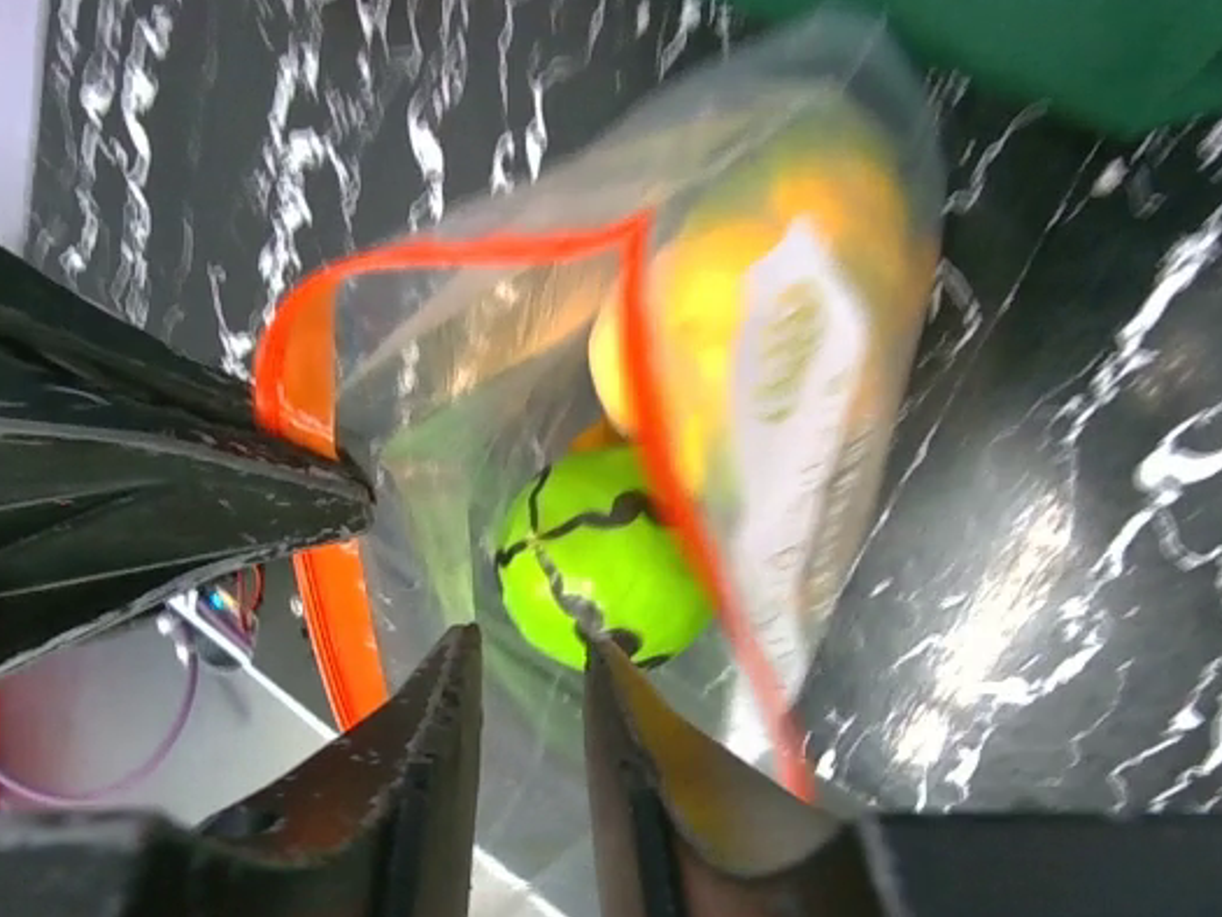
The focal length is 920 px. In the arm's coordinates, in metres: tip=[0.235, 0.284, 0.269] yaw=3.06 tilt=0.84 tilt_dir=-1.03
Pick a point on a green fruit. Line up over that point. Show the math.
Green fruit: pixel (590, 566)
Spot straight below the gripper: (885, 461)
Gap right in the picture ≈ -0.060 m
Gap up in the picture ≈ -0.022 m
Picture right, in the arm's axes = (cos(yaw), sin(yaw)) = (cos(3.06), sin(3.06)) = (-0.997, 0.082)
Picture up, in the arm's axes = (-sin(yaw), cos(yaw)) = (-0.082, -0.997)
Move = gap right * picture right + gap up * picture up = -0.060 * (-0.997, 0.082) + (-0.022) * (-0.082, -0.997) = (0.062, 0.017) m
Target = tip + move = (0.235, 0.284) + (0.062, 0.017) = (0.297, 0.301) m
Length of the move = sqrt(0.062^2 + 0.017^2) = 0.064 m
Lined up before the move (within 0.02 m)? 0.064 >= 0.02, so no
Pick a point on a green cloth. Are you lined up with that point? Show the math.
Green cloth: pixel (1134, 50)
Spot straight below the gripper: (885, 461)
Gap right in the picture ≈ 0.069 m
Gap up in the picture ≈ 0.135 m
Picture right, in the arm's axes = (cos(yaw), sin(yaw)) = (cos(3.06), sin(3.06)) = (-0.997, 0.082)
Picture up, in the arm's axes = (-sin(yaw), cos(yaw)) = (-0.082, -0.997)
Move = gap right * picture right + gap up * picture up = 0.069 * (-0.997, 0.082) + 0.135 * (-0.082, -0.997) = (-0.080, -0.129) m
Target = tip + move = (0.235, 0.284) + (-0.080, -0.129) = (0.155, 0.155) m
Length of the move = sqrt((-0.080)^2 + (-0.129)^2) = 0.152 m
Lined up (within 0.02 m)? 0.152 >= 0.02, so no
